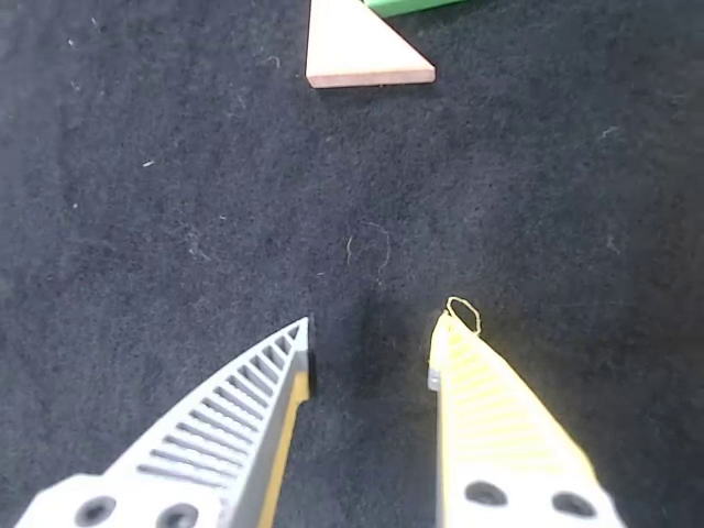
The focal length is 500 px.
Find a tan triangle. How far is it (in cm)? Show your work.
Location: (363, 50)
Opposite edges: (307, 44), (409, 44)
Size in pixels = 409 - 307 = 102 px
Physical size ≈ 3.0 cm
Distance from the camera = focal length · physical size / size in pixels = 500 · 3.0 / 102 = 14.7 cm
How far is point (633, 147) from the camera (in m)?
0.131
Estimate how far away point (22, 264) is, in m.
0.174
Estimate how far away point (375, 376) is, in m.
0.143
